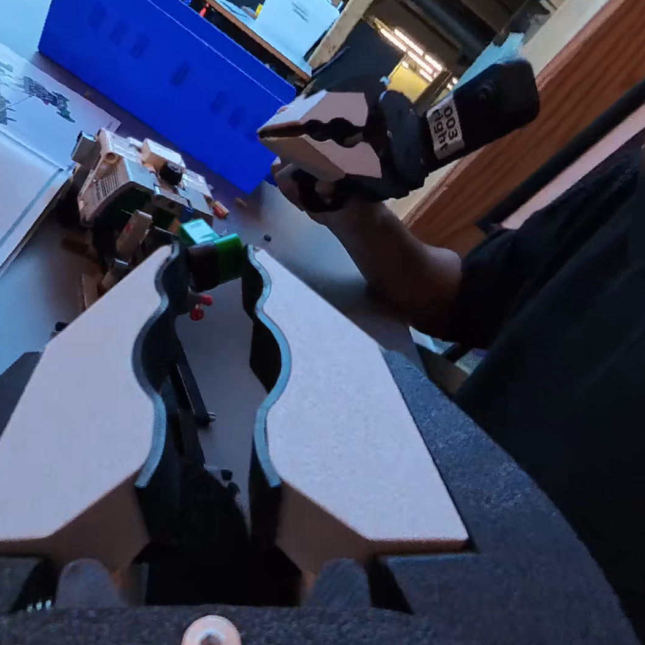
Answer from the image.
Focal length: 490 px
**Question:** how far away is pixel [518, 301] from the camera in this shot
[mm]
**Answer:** around 487 mm

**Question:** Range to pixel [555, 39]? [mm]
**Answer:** around 915 mm

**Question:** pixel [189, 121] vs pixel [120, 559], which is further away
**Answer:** pixel [189, 121]

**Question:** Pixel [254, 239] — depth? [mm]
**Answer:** around 468 mm

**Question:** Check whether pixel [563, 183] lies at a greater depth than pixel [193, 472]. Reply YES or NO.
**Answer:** YES

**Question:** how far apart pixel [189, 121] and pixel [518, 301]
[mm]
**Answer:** around 363 mm

